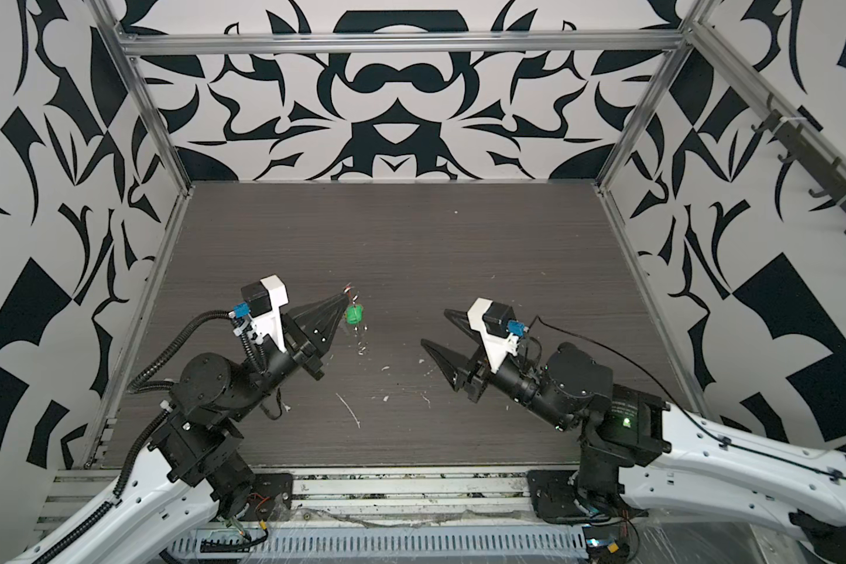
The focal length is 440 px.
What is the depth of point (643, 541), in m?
0.713
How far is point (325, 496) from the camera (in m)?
0.765
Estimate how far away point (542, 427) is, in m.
0.826
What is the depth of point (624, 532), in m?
0.718
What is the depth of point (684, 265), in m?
0.961
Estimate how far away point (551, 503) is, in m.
0.738
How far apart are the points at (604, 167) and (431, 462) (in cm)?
91.4
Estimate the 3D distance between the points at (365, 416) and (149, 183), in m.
0.769
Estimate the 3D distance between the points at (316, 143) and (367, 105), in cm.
17.6
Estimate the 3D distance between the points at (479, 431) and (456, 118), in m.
0.719
